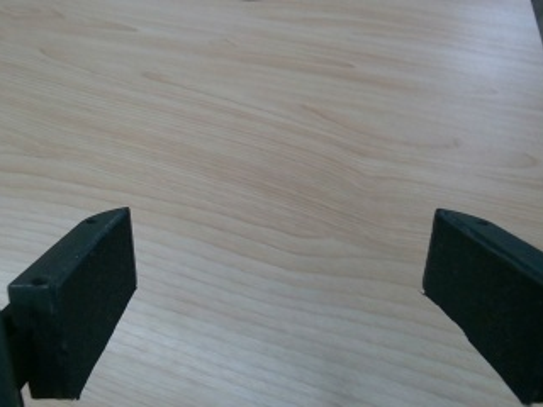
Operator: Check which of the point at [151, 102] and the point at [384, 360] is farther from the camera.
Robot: point at [151, 102]
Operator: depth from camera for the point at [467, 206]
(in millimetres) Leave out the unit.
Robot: 198
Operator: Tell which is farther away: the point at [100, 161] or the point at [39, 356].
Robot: point at [100, 161]
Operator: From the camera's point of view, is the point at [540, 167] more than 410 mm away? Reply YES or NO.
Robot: NO
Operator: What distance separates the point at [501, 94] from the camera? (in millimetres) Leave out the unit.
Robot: 258
